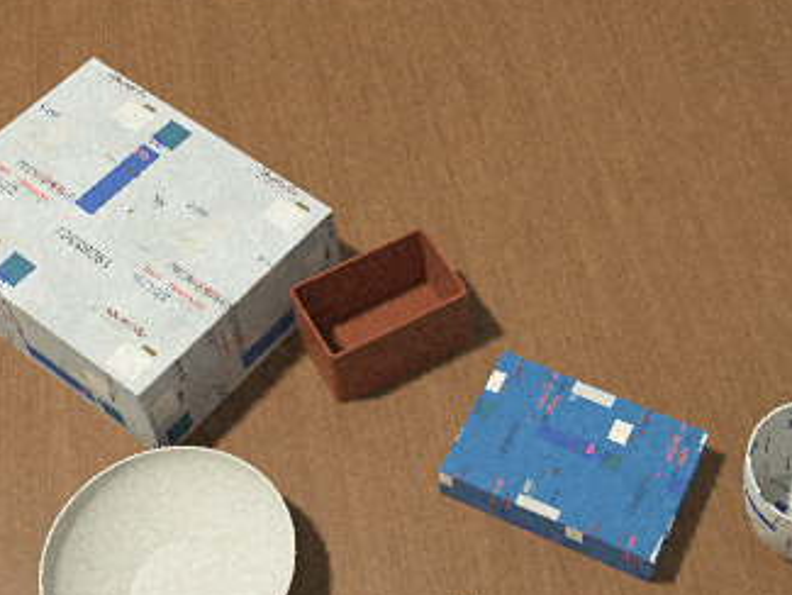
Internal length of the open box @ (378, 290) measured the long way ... 108 mm
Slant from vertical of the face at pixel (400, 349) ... 0°
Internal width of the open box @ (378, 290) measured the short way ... 66 mm
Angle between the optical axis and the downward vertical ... 34°
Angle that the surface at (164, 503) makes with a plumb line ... 51°
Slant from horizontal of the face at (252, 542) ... 36°
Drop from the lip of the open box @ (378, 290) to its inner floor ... 64 mm
